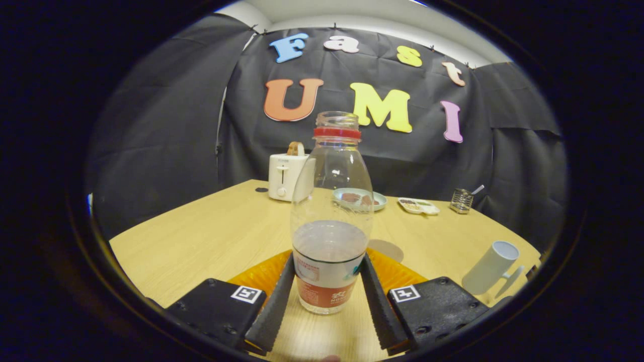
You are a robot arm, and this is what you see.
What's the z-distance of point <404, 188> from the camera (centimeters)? Looks like 79.8 cm.
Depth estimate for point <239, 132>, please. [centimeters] Around 78.5 cm.
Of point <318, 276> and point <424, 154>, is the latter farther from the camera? yes
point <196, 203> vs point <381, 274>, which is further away Point <196, 203> is farther.
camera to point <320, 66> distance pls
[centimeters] It's 70.4 cm away.
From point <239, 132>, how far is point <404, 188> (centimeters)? I'd say 96.6 cm.
